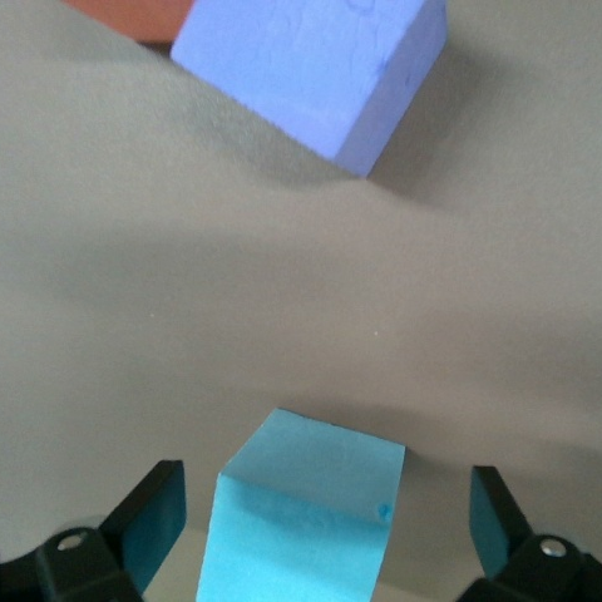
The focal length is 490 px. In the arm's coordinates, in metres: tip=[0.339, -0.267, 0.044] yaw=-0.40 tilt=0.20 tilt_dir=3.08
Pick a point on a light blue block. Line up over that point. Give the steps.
Light blue block: pixel (306, 496)
Where the gripper would land: (337, 470)
Gap right in the image ≈ -0.007 m
Gap up in the image ≈ -0.003 m
Image right, in the arm's axes = (cos(yaw), sin(yaw)) = (cos(-0.40), sin(-0.40)) = (0.921, -0.389)
Image up, in the arm's axes = (-sin(yaw), cos(yaw)) = (0.389, 0.921)
Move = gap right × image right + gap up × image up = -0.007 × (0.921, -0.389) + (-0.003) × (0.389, 0.921) = (-0.008, 0.000) m
New position = tip + move = (0.339, -0.267) + (-0.008, 0.000) = (0.331, -0.267) m
Distance to move = √((-0.008)² + 0.000²) = 0.008 m
Already lined up (within 0.02 m)? 0.008 < 0.02, so yes
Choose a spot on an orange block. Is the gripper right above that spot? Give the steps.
Orange block: pixel (142, 19)
Where the gripper would land: (337, 470)
Gap right in the image ≈ -0.068 m
Gap up in the image ≈ 0.162 m
Image right, in the arm's axes = (cos(yaw), sin(yaw)) = (cos(-0.40), sin(-0.40)) = (0.921, -0.389)
Image up, in the arm's axes = (-sin(yaw), cos(yaw)) = (0.389, 0.921)
Move = gap right × image right + gap up × image up = -0.068 × (0.921, -0.389) + 0.162 × (0.389, 0.921) = (0.000, 0.176) m
New position = tip + move = (0.339, -0.267) + (0.000, 0.176) = (0.339, -0.091) m
Distance to move = √(0.000² + 0.176²) = 0.176 m
Lined up (within 0.02 m)? 0.176 ≥ 0.02, so no
